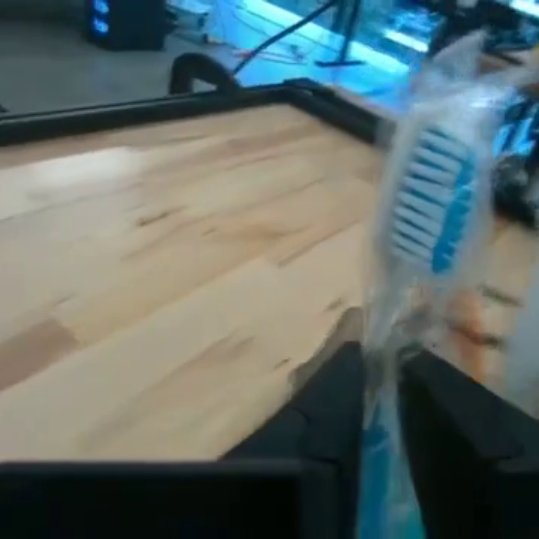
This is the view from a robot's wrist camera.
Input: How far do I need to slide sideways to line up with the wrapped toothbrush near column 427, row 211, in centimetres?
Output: Right by 1 cm
